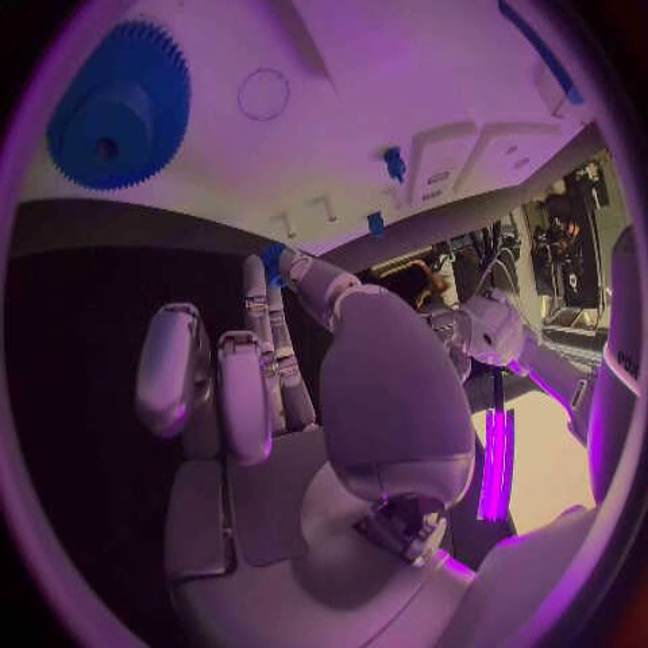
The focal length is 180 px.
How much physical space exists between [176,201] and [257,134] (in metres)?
0.064

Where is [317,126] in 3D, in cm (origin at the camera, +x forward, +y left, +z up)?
(7.9, 0.0, 8.9)

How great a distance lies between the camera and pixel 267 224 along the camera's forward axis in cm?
16.6

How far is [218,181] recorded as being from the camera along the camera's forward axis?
92mm

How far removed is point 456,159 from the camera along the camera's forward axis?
11.0cm

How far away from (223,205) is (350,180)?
10.5cm

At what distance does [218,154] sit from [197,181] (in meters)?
0.021

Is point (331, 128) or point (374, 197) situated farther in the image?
point (374, 197)

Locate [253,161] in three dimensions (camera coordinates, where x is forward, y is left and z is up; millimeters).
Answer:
(90, 40, 79)

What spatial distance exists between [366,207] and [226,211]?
0.152m

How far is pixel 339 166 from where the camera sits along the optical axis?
0.118m

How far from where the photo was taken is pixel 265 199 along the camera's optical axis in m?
0.129

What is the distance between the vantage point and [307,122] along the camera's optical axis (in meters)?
0.075

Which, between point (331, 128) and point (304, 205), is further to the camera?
point (304, 205)

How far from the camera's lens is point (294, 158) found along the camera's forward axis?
10.0 cm

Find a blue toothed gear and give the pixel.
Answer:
(119, 111)

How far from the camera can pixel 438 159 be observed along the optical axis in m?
0.111

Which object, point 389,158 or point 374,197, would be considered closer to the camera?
point 389,158
